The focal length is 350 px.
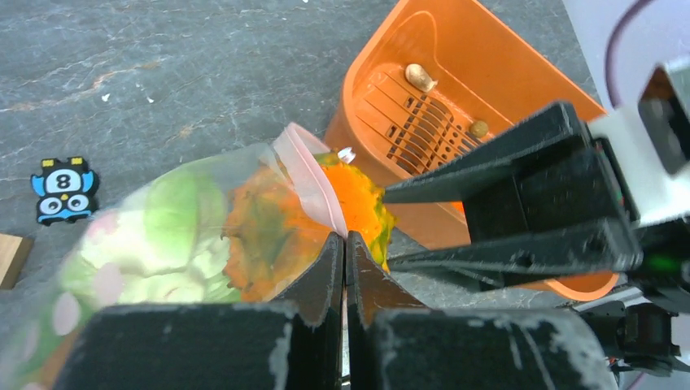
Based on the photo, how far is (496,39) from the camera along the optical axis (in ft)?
1.520

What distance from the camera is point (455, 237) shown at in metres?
0.401

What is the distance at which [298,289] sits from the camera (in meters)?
0.088

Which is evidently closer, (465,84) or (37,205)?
(37,205)

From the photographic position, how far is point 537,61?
46.0cm

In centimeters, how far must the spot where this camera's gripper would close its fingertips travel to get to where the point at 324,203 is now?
1.9

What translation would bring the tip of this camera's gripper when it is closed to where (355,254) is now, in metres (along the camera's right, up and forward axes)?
(0.003, -0.001, -0.033)

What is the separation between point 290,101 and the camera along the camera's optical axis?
0.499 m

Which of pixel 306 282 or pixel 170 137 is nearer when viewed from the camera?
pixel 306 282

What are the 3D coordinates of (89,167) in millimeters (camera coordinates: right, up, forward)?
(-294, 32, 392)

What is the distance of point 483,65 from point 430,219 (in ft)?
0.841

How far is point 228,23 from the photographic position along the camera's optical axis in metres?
0.497

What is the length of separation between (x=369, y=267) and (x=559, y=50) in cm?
86.2

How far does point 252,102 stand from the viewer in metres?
0.479

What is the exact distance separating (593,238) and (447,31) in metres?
0.411

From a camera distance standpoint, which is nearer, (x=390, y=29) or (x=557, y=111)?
(x=557, y=111)

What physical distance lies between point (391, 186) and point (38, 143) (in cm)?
40.6

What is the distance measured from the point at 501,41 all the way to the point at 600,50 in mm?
505

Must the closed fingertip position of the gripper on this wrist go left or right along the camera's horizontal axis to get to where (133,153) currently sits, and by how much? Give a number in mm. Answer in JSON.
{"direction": "left", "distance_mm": 253}

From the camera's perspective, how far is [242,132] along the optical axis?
464mm

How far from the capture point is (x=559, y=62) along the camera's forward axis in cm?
74.7

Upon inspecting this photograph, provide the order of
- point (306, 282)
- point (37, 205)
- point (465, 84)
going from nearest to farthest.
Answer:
point (306, 282), point (37, 205), point (465, 84)

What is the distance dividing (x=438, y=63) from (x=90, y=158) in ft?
1.569

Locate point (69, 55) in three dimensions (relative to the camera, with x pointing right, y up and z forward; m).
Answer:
(-0.335, 0.168, 0.414)

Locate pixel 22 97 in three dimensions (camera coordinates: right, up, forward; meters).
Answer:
(-0.365, 0.110, 0.387)

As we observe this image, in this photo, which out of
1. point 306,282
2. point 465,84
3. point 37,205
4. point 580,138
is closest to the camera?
point 306,282

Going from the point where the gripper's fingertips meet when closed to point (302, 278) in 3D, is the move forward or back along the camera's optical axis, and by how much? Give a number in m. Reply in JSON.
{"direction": "back", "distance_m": 0.053}
